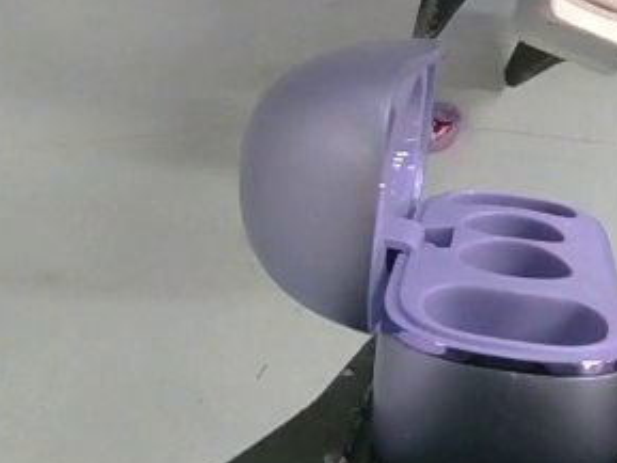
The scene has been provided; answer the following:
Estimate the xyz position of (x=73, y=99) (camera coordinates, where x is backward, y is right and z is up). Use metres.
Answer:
(-0.480, -0.109, 0.064)

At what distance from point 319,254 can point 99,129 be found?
0.399 metres

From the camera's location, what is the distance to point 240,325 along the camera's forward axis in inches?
16.82

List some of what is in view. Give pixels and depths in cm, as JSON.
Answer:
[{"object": "pale purple charging case", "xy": [502, 406], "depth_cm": 8.3}]

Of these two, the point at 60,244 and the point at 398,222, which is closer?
the point at 398,222

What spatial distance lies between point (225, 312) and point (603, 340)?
1.153 feet

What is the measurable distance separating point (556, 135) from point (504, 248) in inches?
13.56

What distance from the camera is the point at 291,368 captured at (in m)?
0.417

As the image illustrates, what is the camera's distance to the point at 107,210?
457mm

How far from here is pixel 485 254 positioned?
104 millimetres

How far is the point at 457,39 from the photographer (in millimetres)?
457

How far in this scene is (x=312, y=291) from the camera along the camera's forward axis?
0.091m

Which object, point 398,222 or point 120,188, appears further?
point 120,188

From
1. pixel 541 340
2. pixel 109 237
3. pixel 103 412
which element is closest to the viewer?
pixel 541 340

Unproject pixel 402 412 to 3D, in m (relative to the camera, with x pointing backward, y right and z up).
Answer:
(-0.088, 0.009, -0.017)

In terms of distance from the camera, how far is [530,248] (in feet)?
0.343

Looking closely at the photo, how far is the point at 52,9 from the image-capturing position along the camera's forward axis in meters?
0.500

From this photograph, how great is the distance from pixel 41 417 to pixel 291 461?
1.185 ft
